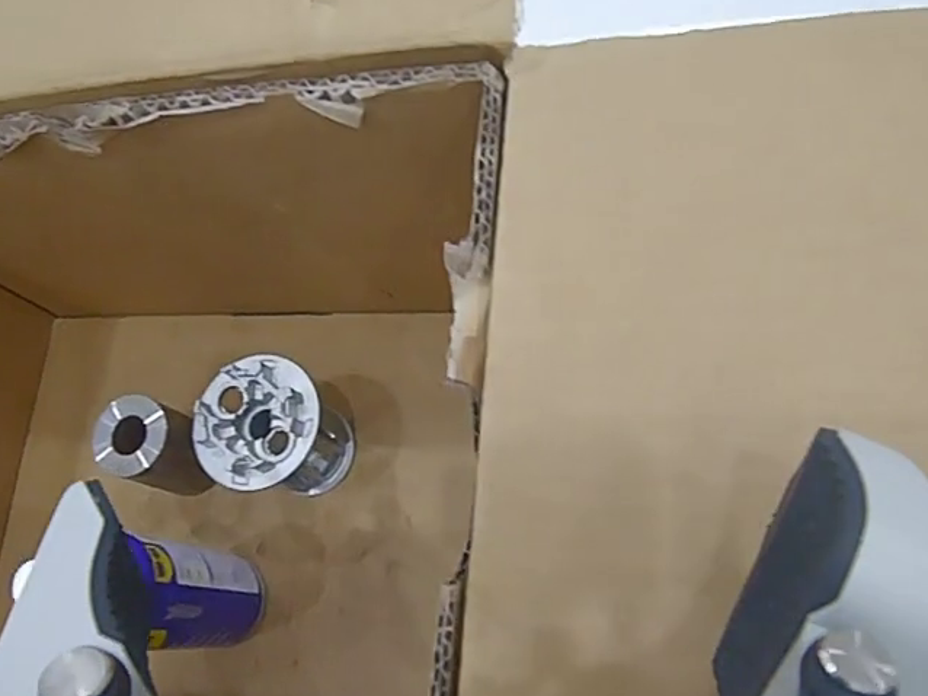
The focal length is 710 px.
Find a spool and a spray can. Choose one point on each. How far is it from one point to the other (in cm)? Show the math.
Spool: at (266, 430), depth ≈ 29.1 cm
Spray can: at (202, 596), depth ≈ 27.6 cm
Gap across the image ≈ 6.7 cm
Depth gap = 29.1 − 27.6 = 1.5 cm
Total distance = √(gap across the image² + depth gap²) = √(6.7² + 1.5²) = 6.9 cm
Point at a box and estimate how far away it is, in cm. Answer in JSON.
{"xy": [131, 115], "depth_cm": 22.1}
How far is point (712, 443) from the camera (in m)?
0.153
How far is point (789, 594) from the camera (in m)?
0.087
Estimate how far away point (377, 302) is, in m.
0.343
